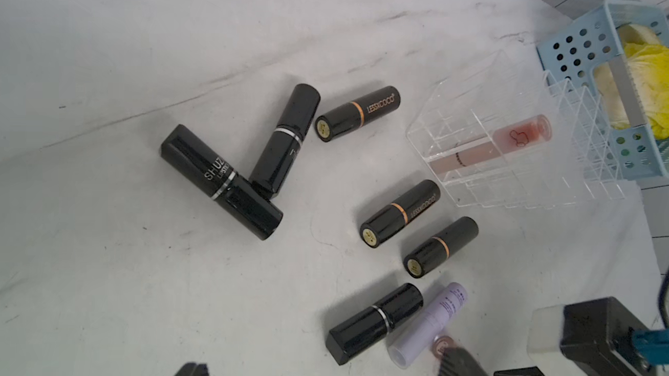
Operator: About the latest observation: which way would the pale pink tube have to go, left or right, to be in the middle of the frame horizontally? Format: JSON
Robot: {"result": "left"}
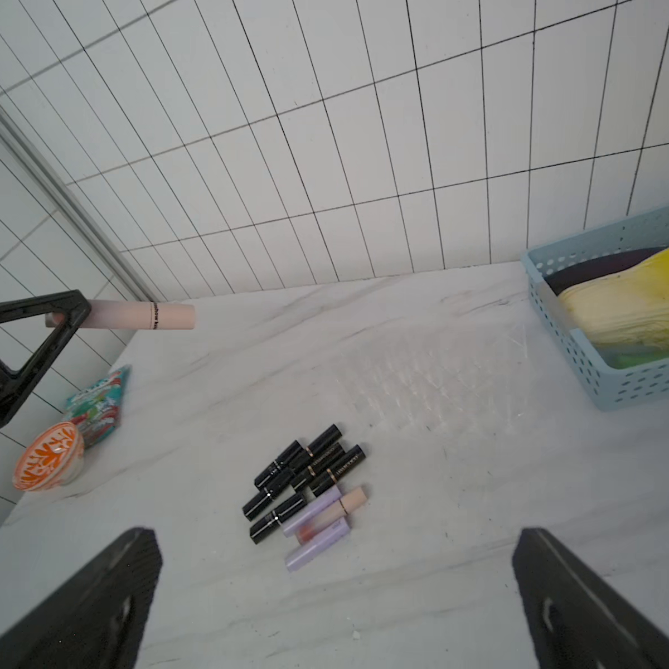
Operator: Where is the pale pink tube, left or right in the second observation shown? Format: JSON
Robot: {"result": "left"}
